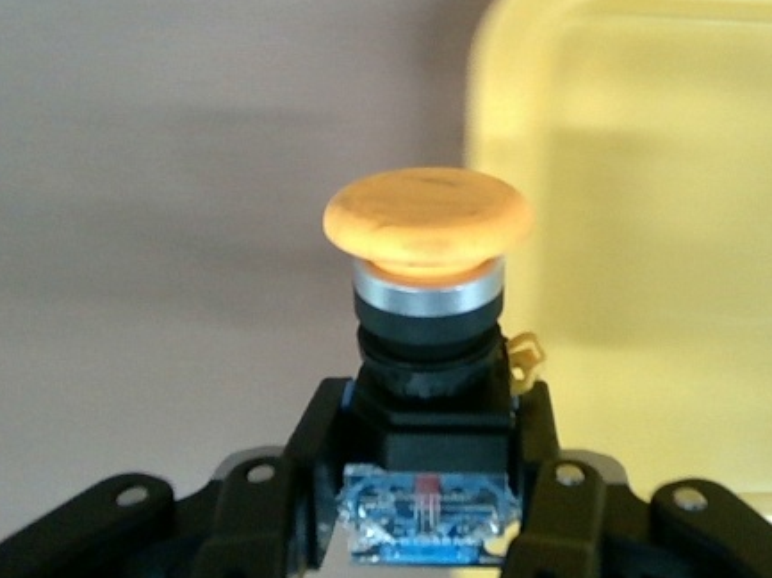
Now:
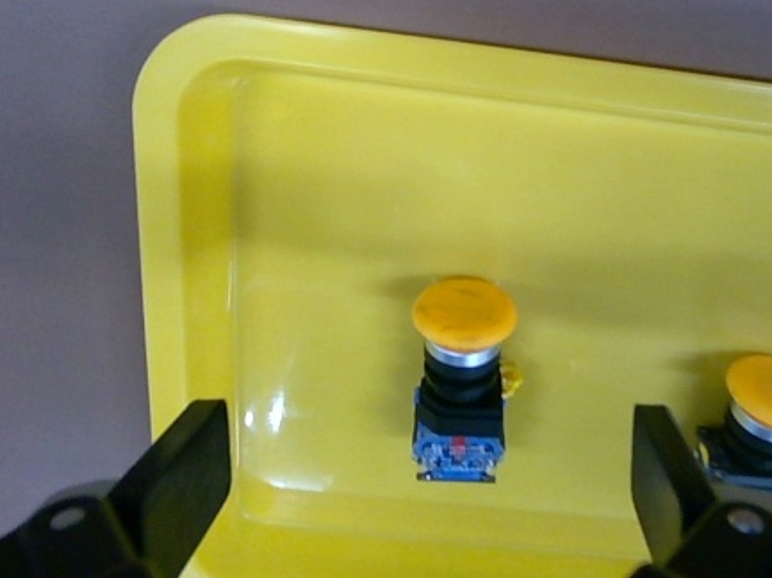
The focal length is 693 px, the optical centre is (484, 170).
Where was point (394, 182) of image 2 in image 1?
[726, 131]
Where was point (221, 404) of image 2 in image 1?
on the gripper
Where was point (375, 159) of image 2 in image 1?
[706, 105]
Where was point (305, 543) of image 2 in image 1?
hidden
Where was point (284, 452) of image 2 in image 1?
hidden
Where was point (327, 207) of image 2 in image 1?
[646, 166]
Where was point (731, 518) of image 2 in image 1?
on the gripper
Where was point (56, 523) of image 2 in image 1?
on the gripper
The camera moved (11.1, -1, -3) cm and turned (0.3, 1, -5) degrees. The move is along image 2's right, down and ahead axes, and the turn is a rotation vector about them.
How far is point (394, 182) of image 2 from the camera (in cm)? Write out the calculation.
Same point in image 1: (726, 131)
Lens distortion: small
Corrected for the turn = (726, 131) rotated by (-0.3, -1, 5) degrees = (715, 155)
Disparity in x = 715 - 394 = 321 px
Pixels from centre = 715 - 484 = 231 px
Depth = (focal length · move right - pixels from centre · move ahead) / disparity = (693 · 11.1 - 231 · (-3)) / 321 = (7692.3 - (-693)) / 321 = 8385.3 / 321 = 26.1 cm
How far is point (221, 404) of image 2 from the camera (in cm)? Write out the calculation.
Same point in image 1: it moves with the camera, so can't triangulate
Estimated depth ≈ 14.8 cm
